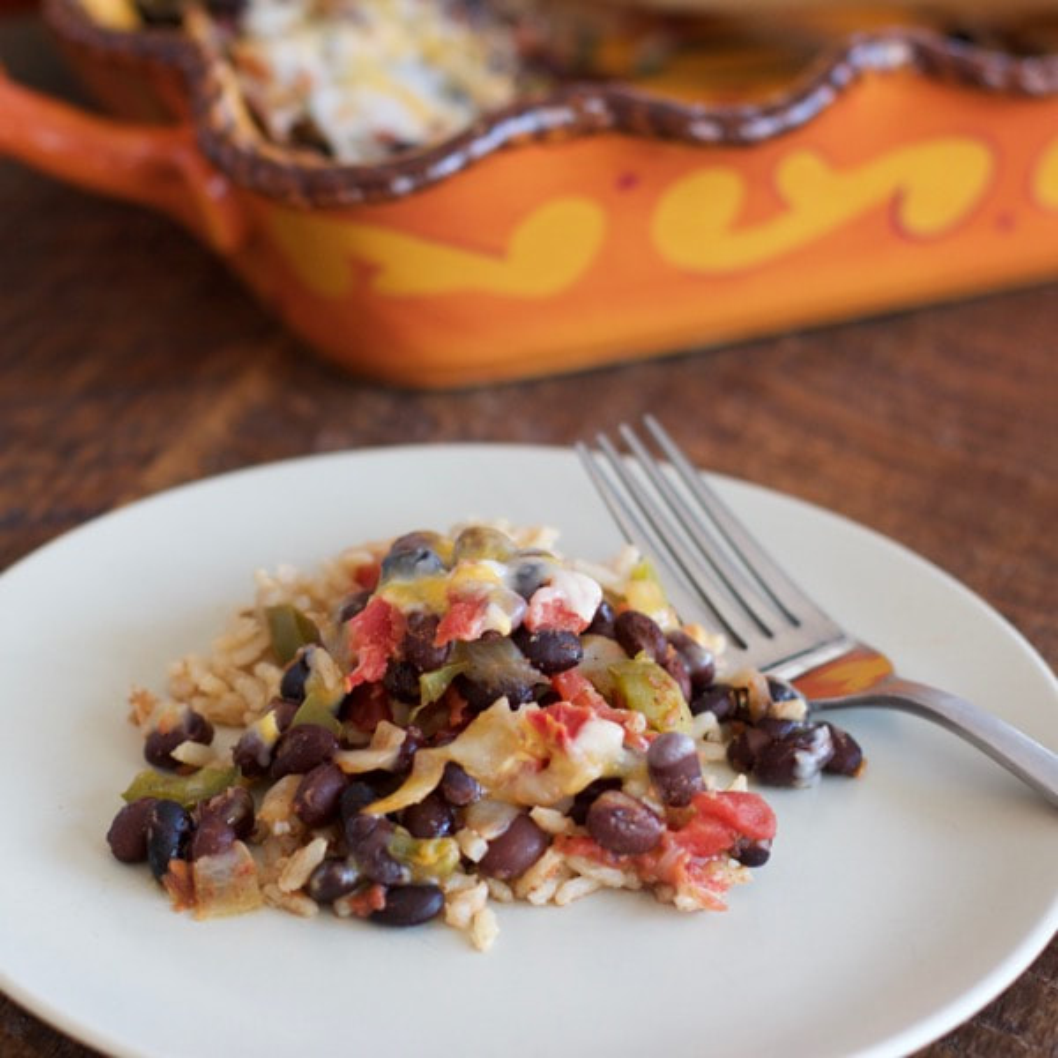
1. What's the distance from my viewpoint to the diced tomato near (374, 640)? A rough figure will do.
38 cm
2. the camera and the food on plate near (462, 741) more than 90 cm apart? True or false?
False
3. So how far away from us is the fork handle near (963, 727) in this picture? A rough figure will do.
39 cm
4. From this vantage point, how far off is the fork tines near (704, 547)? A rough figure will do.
44 cm
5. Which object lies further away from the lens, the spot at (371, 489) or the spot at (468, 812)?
The spot at (371, 489)
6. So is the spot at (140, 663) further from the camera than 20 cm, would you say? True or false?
True
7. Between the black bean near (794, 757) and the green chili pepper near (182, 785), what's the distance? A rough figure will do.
10 cm
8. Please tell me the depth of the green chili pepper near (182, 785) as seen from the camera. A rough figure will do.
38 cm
